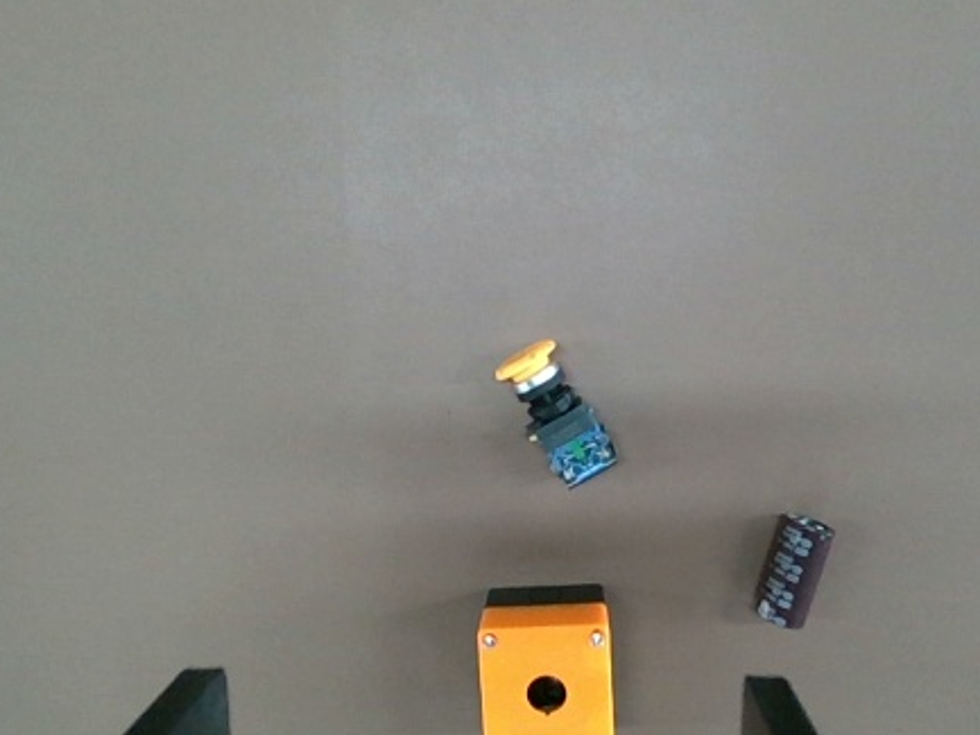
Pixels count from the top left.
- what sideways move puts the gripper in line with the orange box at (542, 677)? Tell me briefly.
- About 0.9 centimetres to the right, I think.
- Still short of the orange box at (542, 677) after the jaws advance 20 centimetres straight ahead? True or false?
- True
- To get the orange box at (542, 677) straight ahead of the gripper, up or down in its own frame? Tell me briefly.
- The gripper should go down.
